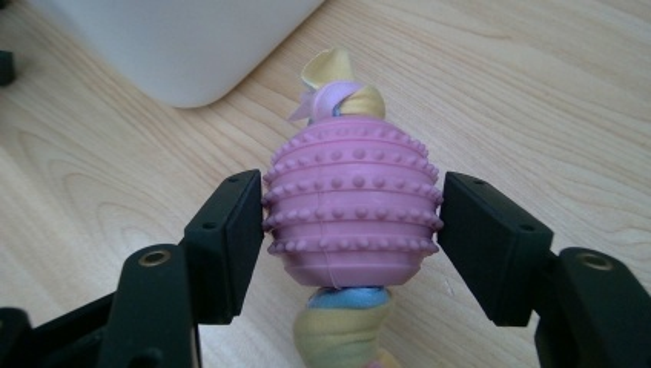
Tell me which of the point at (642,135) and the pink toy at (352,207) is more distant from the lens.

The point at (642,135) is more distant.

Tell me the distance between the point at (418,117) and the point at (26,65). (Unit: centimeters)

Close to 25.1 centimeters.

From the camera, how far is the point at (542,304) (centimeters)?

That's 7.1 centimeters.

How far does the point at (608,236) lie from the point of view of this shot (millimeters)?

Close to 162 millimeters.

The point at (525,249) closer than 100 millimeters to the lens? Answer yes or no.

Yes

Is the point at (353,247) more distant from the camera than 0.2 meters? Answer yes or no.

No

